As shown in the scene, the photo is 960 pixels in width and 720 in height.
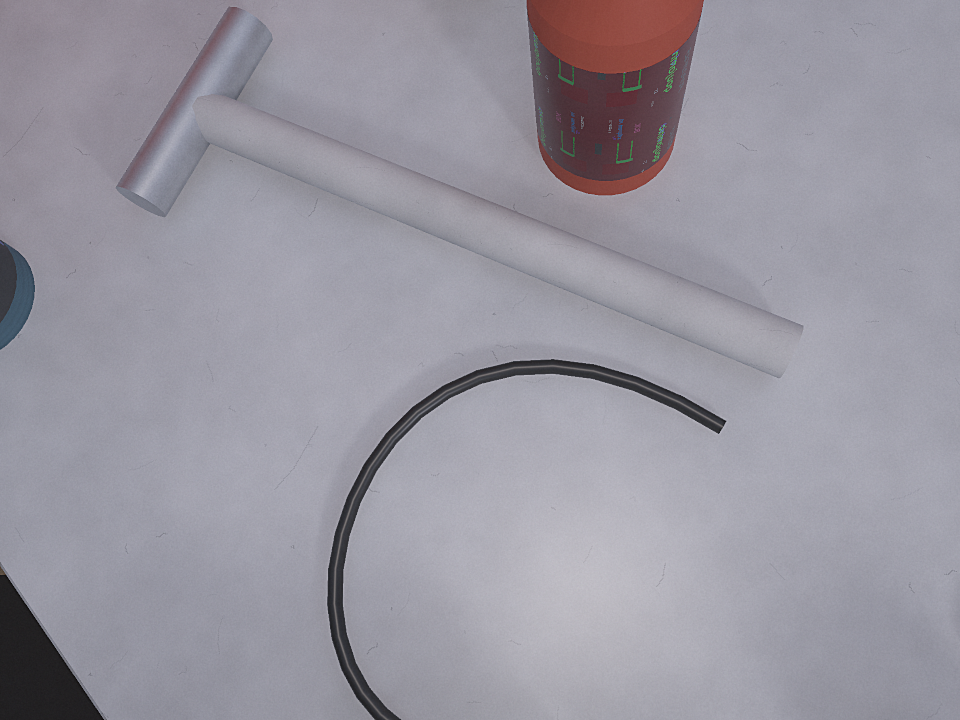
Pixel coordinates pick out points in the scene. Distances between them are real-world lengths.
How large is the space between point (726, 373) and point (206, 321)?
24.8cm

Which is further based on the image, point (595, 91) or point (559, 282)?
point (559, 282)

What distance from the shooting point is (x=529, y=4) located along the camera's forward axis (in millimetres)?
325

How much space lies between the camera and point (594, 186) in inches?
16.31

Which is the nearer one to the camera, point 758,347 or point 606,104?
point 606,104

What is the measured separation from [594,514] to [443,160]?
0.189m

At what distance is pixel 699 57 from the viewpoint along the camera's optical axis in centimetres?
43.7

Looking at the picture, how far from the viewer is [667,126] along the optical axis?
0.381 meters

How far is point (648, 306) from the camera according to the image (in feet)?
1.249

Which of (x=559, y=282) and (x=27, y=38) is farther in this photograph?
(x=27, y=38)

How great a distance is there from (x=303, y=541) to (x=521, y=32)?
27.7cm

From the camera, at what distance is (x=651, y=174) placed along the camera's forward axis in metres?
0.416

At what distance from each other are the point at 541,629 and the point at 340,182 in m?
0.223

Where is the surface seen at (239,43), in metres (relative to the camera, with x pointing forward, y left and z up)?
(0.440, 0.121, 0.160)

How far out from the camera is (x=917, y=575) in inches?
14.16

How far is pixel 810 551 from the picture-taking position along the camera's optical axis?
36.7 cm

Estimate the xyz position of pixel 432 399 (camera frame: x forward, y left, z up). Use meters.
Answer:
(0.396, 0.022, -0.018)
